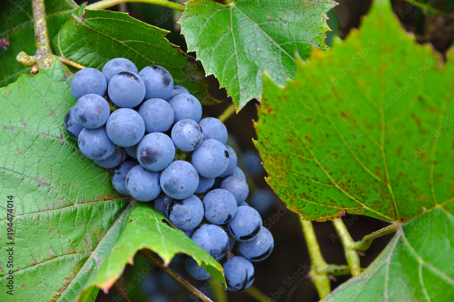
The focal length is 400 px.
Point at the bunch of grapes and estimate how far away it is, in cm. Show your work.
Pixel: (159, 167)
Edge pixels: (88, 68), (257, 259)
Size in the image = sqrt((257 - 88)^2 + (259 - 68)^2) = 255 px
Actual size: about 9.6 cm
Depth = focal length * actual size / size in the image = 400 * 9.6 / 255 = 15.1 cm
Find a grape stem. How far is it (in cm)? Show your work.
Pixel: (316, 260)
Edge pixels: (300, 215), (326, 295)
Size in the image = sqrt((326 - 300)^2 + (295 - 215)^2) = 84 px
Actual size: about 4.4 cm
Depth = focal length * actual size / size in the image = 400 * 4.4 / 84 = 21.0 cm
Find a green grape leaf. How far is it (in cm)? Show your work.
Pixel: (128, 44)
Edge pixels: (64, 25), (204, 74)
Size in the image = sqrt((204 - 64)^2 + (74 - 25)^2) = 148 px
Actual size: about 6.5 cm
Depth = focal length * actual size / size in the image = 400 * 6.5 / 148 = 17.6 cm
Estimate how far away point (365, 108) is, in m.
0.123
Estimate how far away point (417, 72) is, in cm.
11.3
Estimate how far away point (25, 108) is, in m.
0.162
